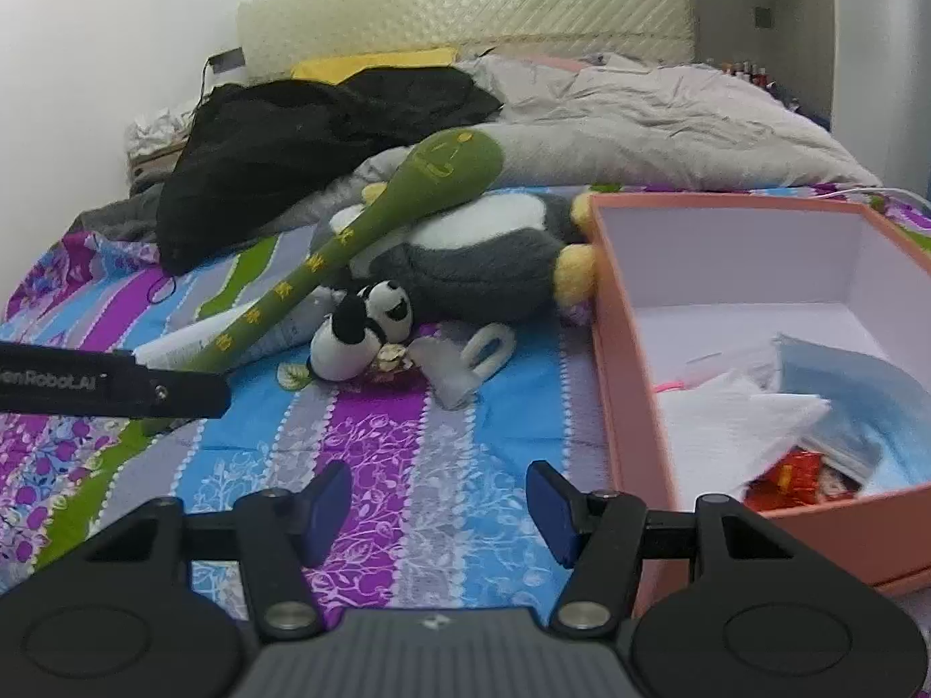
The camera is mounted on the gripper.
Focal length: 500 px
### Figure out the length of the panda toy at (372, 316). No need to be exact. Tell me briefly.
It's 0.11 meters long.

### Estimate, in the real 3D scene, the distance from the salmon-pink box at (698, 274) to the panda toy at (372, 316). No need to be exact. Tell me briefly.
approx 0.31 meters

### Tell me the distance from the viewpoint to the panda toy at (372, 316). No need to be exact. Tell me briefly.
That's 0.43 meters.

